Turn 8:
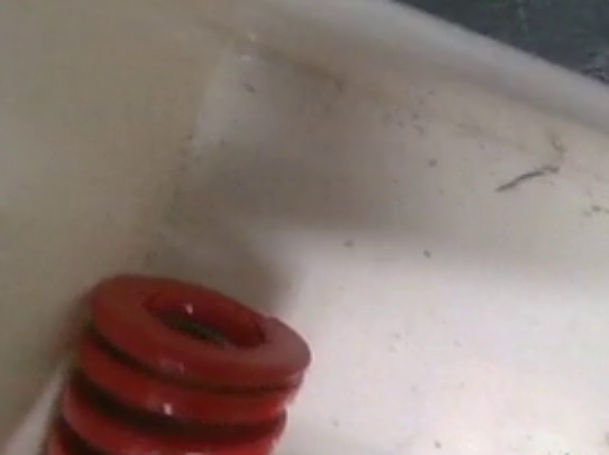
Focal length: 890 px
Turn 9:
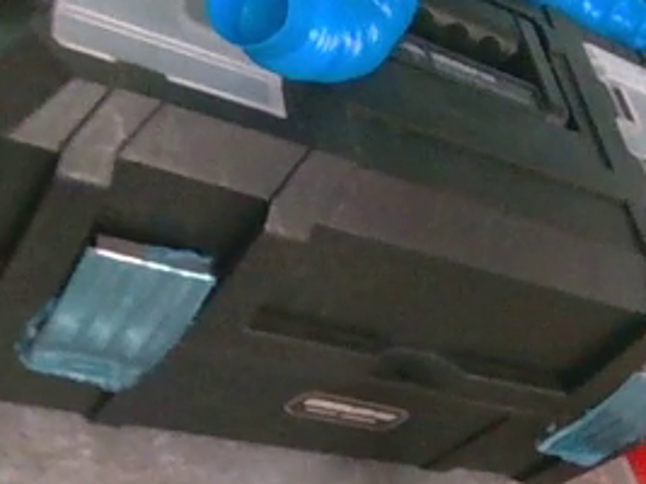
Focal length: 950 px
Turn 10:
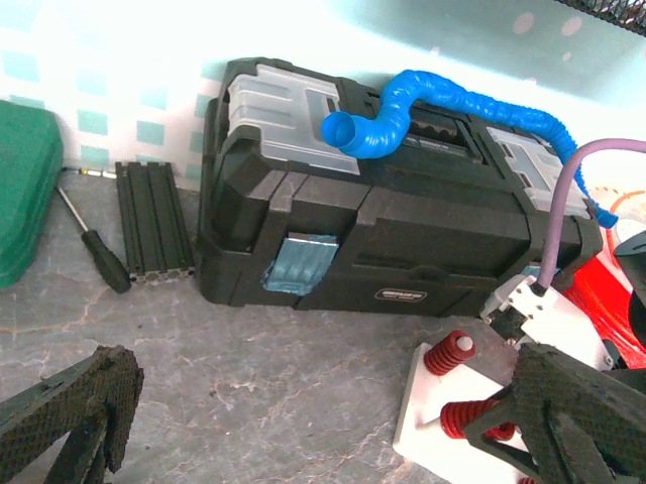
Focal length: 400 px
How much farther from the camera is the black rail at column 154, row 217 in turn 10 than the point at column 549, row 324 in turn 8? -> 11 inches
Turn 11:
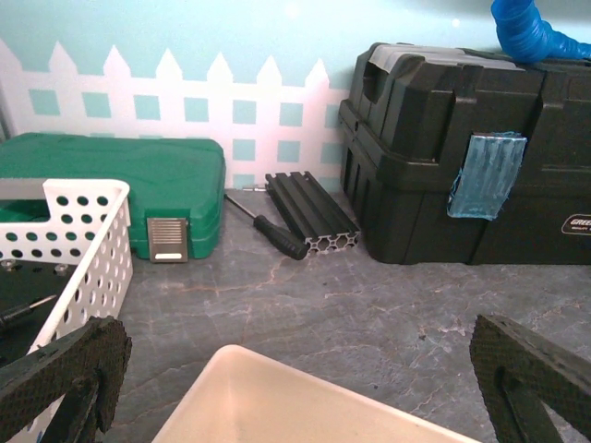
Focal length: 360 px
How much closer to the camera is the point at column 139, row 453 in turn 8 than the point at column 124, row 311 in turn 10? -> 10 inches
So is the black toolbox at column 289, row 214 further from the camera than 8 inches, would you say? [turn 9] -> Yes
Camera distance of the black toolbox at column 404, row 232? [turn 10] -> 13 inches
